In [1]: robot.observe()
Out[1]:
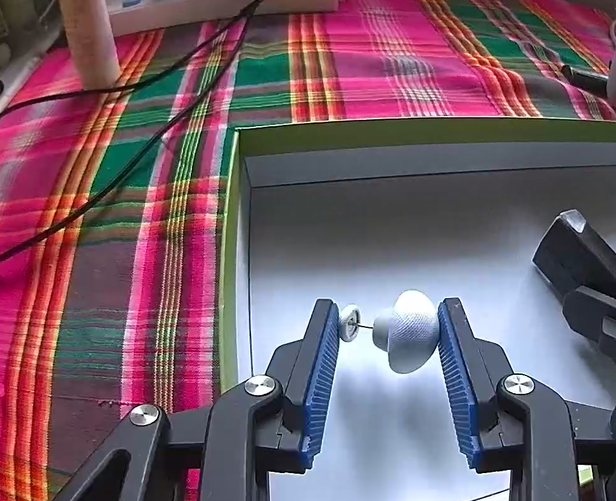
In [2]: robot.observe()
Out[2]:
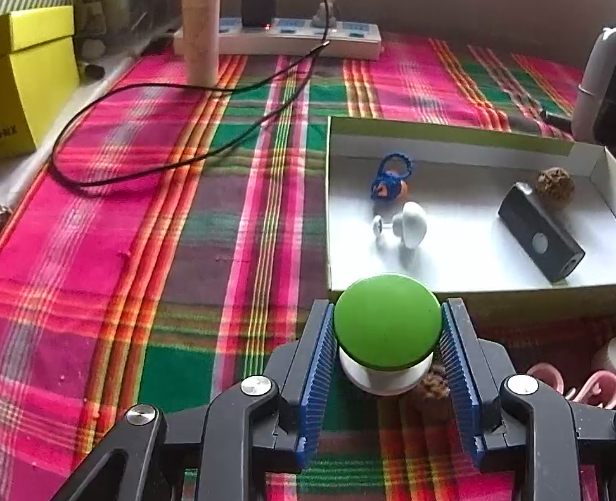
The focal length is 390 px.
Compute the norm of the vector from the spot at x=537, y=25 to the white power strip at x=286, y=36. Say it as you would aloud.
Forty-five centimetres.
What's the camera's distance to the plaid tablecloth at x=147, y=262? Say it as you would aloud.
Twenty-two centimetres.
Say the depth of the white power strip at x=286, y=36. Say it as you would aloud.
Forty centimetres.
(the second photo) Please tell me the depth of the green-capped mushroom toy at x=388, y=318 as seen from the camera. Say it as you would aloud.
Eleven centimetres.
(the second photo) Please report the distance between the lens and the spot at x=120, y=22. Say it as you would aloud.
Forty-two centimetres.
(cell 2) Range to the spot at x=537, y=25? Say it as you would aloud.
Fifty centimetres.
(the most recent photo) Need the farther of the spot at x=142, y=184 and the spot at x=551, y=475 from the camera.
The spot at x=142, y=184.
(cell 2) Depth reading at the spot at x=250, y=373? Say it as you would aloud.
Eighteen centimetres.
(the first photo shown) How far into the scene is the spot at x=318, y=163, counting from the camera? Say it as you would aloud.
Seventeen centimetres.
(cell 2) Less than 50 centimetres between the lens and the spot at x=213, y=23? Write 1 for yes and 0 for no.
1
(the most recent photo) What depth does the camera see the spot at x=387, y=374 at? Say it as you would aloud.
Eleven centimetres.
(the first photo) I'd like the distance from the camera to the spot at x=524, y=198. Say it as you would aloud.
Seventeen centimetres.
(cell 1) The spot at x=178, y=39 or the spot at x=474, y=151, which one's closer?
The spot at x=474, y=151.
